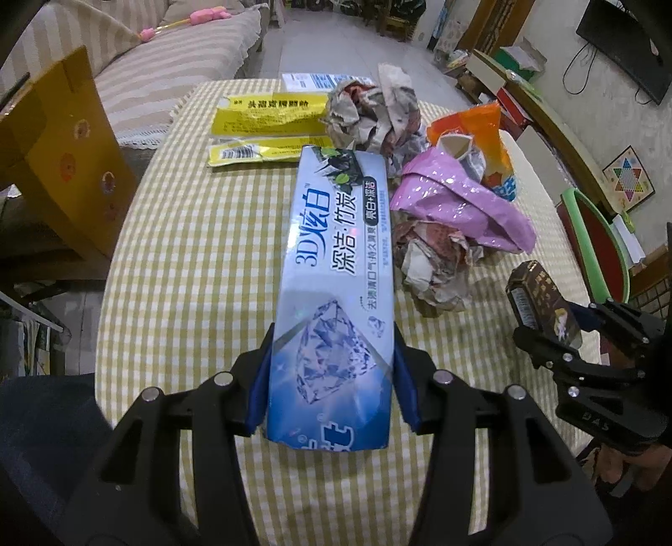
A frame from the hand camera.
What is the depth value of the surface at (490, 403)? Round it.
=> The surface at (490, 403) sits about 7 centimeters away.
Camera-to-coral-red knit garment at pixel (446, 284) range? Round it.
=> I can't see the coral-red knit garment here.
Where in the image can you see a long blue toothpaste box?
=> (336, 260)
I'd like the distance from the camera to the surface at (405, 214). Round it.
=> Maybe 16 centimeters.
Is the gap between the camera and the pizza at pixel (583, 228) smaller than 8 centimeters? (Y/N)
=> This photo doesn't show any pizza.
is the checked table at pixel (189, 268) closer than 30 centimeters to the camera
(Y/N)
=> Y
